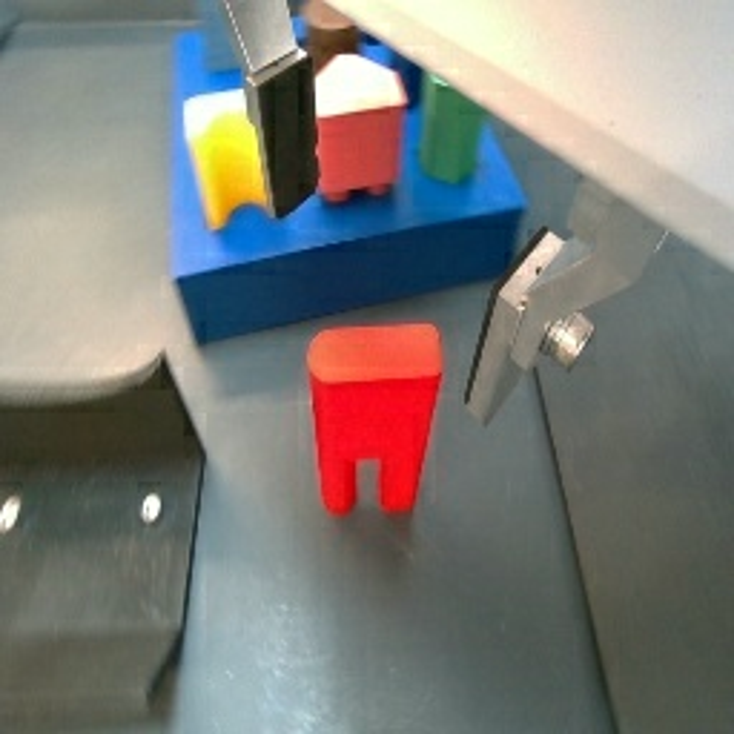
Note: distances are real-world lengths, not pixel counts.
distance from the spot at x=514, y=322 to the spot at x=523, y=577 is roughly 16 cm
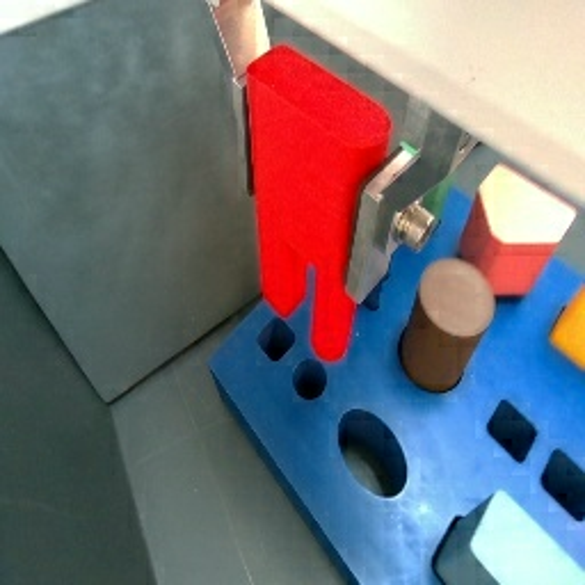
distance from the spot at x=243, y=501 to the spot at x=245, y=410 is roughly 6 cm
